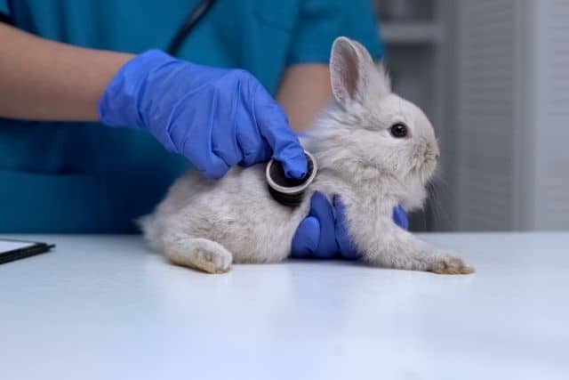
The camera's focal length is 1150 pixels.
1. Guess how far the blue latex glove at pixel (203, 114) is from the lens. Measure in centimeters.
Roughly 98.6 centimeters from the viewpoint.
2. Work out whether the rabbit at pixel (348, 167) or the point at (52, 142) is the more distant one.
The more distant is the point at (52, 142).
3. Which is the more distant of the point at (219, 14) and the stethoscope chest piece?
The point at (219, 14) is further away.
4. What distance is the point at (113, 141) from the camera at? Measure in centimeters.
I'd estimate 115.0 centimeters.
5. I'm checking: the point at (34, 98) further than 64 centimeters from the camera? (yes/no)
Yes.
